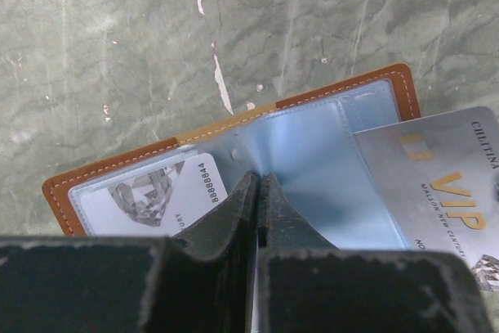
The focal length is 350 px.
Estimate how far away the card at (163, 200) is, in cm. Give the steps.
Physical size ≈ 6.1 cm
Endpoints: (83, 222), (223, 184)
Apparent size = √((223 - 83)² + (222 - 184)²) = 145 px
Depth = focal length × physical size / apparent size = 350 × 6.1 / 145 = 14.7 cm
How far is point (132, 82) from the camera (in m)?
0.14
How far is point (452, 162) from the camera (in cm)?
11.4
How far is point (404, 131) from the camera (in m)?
0.12
